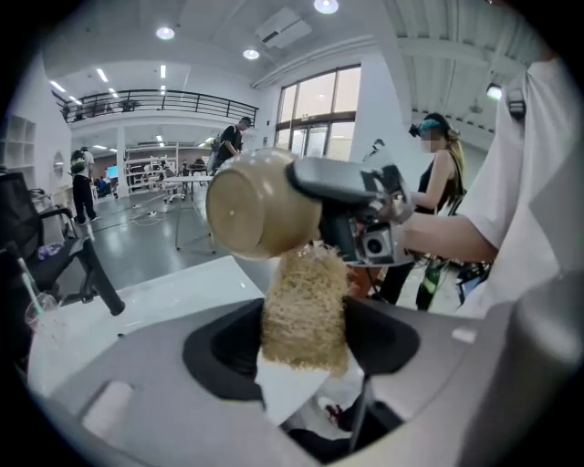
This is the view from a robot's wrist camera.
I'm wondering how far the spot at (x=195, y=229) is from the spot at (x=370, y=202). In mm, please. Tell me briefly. From the spot at (x=370, y=202) to the spot at (x=195, y=229) it is 2017 mm.
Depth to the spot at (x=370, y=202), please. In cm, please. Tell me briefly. The spot at (x=370, y=202) has a depth from the camera of 11.2 cm.
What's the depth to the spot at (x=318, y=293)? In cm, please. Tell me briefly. The spot at (x=318, y=293) is at a depth of 8.0 cm.
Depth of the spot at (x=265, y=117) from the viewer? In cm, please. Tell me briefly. The spot at (x=265, y=117) is at a depth of 480.7 cm.
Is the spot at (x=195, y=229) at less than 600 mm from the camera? No
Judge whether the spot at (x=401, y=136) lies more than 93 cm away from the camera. Yes
